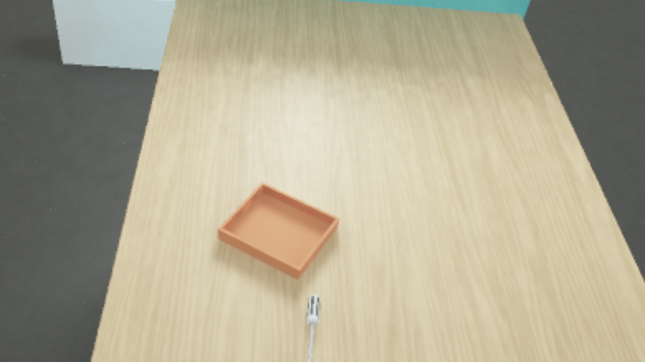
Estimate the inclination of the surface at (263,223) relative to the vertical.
Around 90°.
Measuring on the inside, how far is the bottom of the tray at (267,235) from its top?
Around 0.7 inches.
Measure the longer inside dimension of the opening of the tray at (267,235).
Around 5.4 inches.
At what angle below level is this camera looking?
Around 42°.
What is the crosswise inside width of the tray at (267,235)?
Around 4.8 inches.
